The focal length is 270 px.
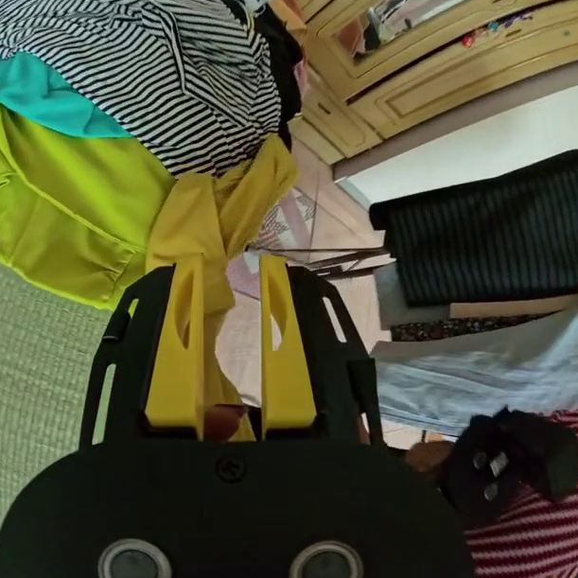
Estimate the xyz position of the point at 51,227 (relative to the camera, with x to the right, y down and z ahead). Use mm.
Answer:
(-231, -59, 187)

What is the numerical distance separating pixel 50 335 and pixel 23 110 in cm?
24.1

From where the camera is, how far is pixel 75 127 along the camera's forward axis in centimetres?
18.1

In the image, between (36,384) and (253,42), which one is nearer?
(36,384)

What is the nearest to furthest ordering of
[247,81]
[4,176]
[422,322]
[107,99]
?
[4,176], [107,99], [247,81], [422,322]

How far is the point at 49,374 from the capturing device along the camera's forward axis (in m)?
0.181

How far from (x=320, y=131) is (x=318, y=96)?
232 mm

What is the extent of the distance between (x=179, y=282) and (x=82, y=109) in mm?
269

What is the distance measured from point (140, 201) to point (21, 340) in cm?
19.0

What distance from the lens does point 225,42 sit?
0.226 metres

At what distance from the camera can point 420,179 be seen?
137.3 centimetres

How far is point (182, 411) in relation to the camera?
61 mm

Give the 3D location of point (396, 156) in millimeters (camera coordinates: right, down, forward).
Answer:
(578, -653, 1220)

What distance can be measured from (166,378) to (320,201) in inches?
56.45

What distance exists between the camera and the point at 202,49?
233 mm

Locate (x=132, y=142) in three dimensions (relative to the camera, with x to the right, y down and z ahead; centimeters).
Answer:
(-16.5, -16.2, 22.8)

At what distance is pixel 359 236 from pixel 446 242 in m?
1.050

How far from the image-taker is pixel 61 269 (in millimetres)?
182

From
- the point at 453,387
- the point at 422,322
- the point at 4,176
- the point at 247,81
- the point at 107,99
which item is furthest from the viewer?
the point at 422,322

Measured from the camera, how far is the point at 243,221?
1.059ft

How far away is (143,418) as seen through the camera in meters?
0.058

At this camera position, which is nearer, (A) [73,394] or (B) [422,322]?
(A) [73,394]

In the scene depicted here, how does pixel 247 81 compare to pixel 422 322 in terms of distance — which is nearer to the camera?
pixel 247 81
